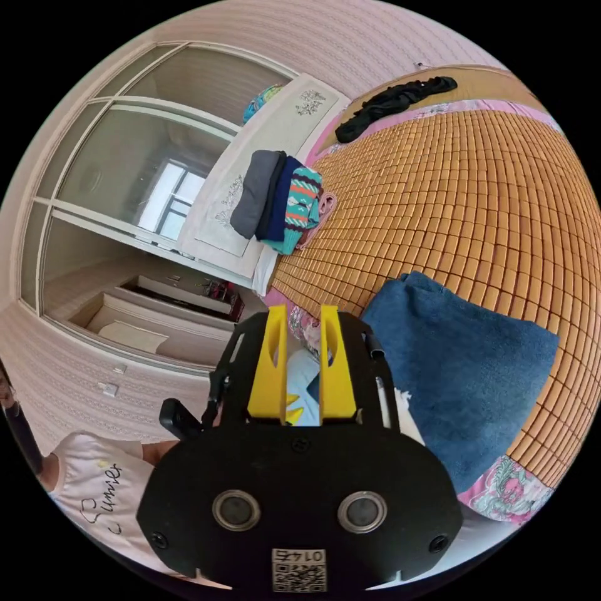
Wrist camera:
> quick q: the spot at (447, 301) farther from cam than the spot at (362, 440)?
yes
> What distance is the spot at (323, 434) from the camera at?
46 mm
> Does the spot at (333, 447) sit beyond the 90 mm mark from the camera?
no
> Is the spot at (342, 447) at less than 80 mm from the camera?
yes
> Give me the depth of the spot at (317, 454).
41 mm
> How far from the spot at (323, 434) is the spot at (317, 454)?
7 mm
